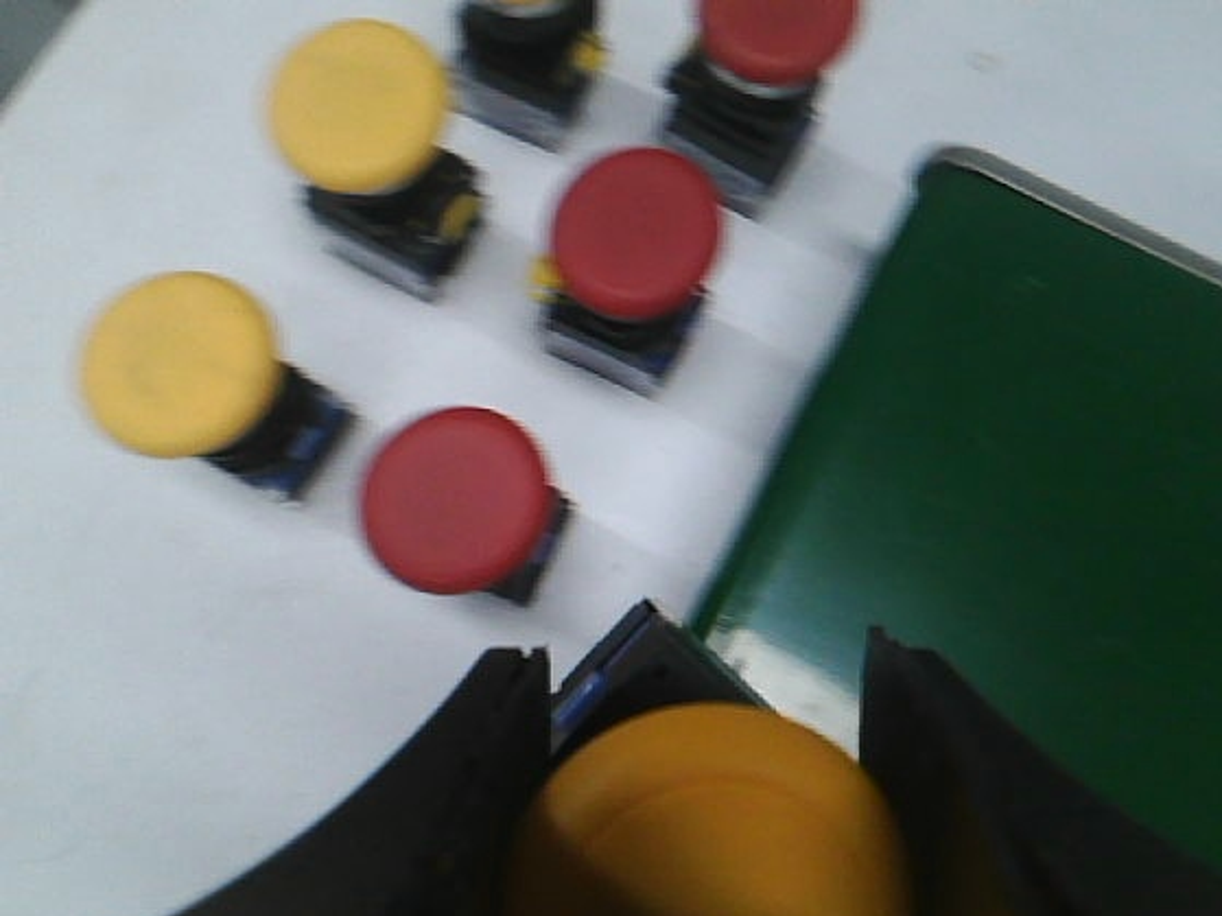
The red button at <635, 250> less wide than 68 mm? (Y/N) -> Y
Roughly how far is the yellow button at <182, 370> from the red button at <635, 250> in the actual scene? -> 92 mm
